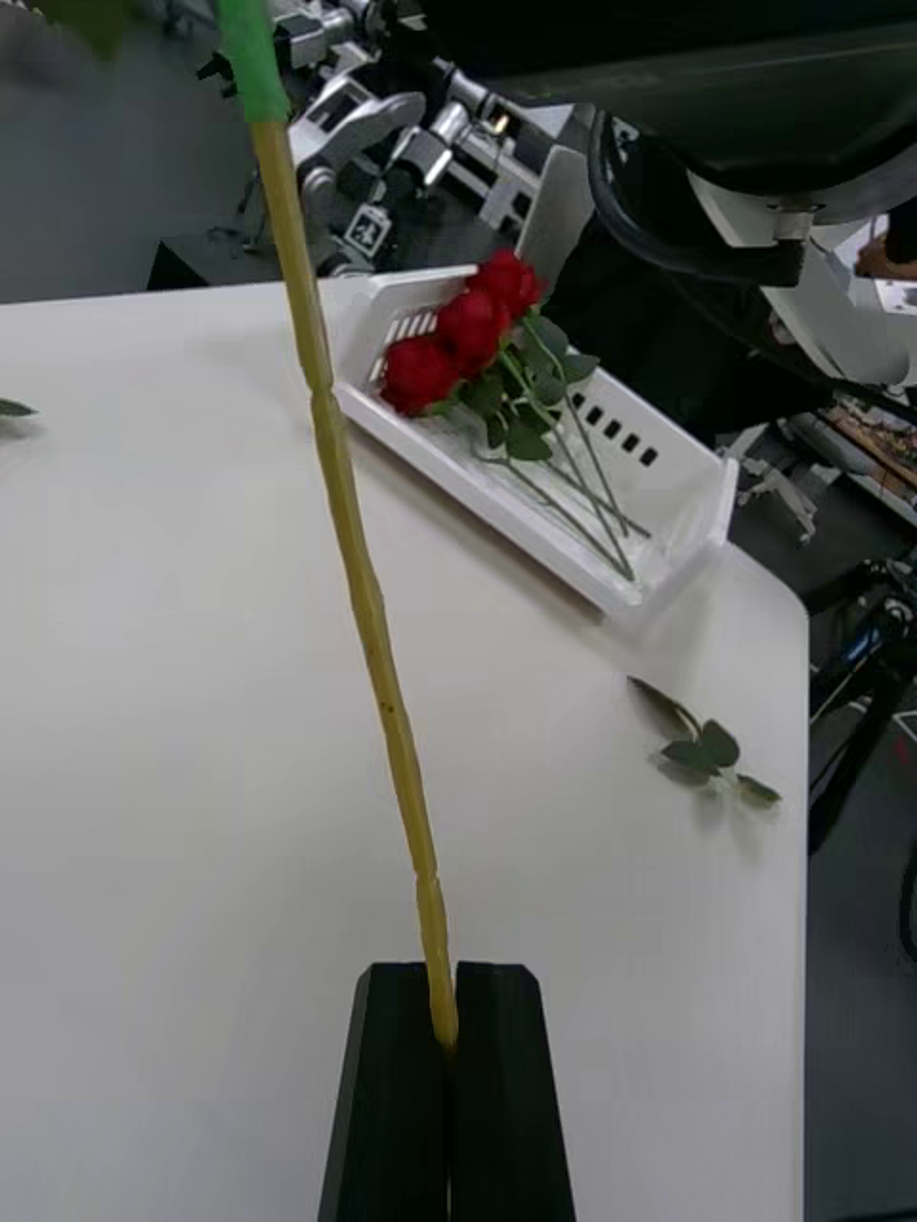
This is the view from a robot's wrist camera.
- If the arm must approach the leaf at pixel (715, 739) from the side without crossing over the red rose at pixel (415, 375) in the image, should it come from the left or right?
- right
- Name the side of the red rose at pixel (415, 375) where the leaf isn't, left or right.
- left
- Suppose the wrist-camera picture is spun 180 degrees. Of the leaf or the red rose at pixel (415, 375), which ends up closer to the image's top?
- the leaf
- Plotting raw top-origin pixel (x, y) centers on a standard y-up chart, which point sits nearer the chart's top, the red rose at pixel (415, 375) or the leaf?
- the leaf
